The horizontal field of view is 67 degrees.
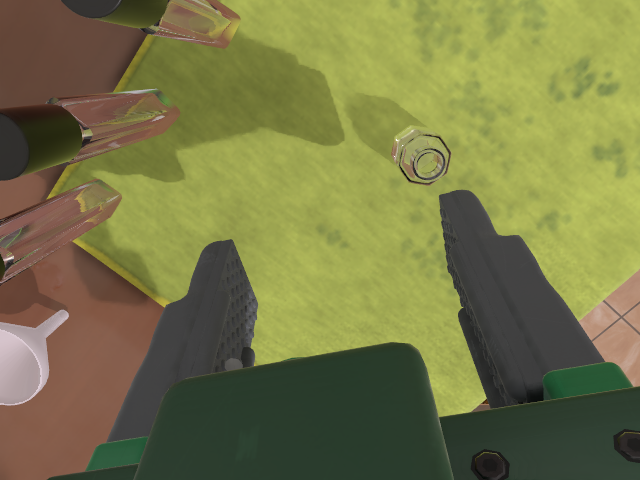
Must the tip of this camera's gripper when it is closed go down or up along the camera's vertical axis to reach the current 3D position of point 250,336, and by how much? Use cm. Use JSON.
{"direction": "down", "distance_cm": 2.6}

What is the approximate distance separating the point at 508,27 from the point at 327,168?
9.7cm

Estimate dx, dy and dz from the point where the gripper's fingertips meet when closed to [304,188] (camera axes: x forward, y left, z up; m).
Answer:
(0.074, 0.015, 0.029)

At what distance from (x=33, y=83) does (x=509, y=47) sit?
0.716ft

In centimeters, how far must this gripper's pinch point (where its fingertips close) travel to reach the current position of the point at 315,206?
7.9

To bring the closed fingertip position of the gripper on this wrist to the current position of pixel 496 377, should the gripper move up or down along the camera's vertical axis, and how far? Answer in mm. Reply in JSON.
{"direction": "down", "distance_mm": 27}

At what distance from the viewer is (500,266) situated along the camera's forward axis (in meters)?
0.110

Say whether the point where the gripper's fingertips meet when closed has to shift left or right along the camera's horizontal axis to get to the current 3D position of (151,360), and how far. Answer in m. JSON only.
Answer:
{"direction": "left", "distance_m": 0.046}

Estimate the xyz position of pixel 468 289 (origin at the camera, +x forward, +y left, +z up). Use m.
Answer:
(0.109, -0.034, -0.011)

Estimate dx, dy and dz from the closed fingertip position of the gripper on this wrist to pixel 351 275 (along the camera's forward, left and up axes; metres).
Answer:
(0.086, -0.009, -0.014)

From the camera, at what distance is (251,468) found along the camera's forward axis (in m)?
0.046

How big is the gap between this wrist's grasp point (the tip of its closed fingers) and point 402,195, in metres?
0.082

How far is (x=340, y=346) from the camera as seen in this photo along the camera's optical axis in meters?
0.257

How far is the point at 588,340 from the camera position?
0.287ft

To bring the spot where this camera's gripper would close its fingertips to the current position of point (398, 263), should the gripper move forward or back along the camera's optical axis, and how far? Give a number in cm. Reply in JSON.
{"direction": "forward", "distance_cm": 8.2}

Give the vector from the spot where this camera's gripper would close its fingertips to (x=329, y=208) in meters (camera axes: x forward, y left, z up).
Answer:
(0.076, 0.003, 0.019)

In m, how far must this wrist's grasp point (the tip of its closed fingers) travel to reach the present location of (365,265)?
0.086

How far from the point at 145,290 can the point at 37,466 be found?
15.3 cm

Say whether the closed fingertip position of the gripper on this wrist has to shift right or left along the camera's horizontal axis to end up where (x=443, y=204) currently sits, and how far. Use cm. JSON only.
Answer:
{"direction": "right", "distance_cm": 2.9}

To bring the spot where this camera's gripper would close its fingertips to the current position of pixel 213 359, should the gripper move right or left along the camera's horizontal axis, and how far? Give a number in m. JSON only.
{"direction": "left", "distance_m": 0.032}
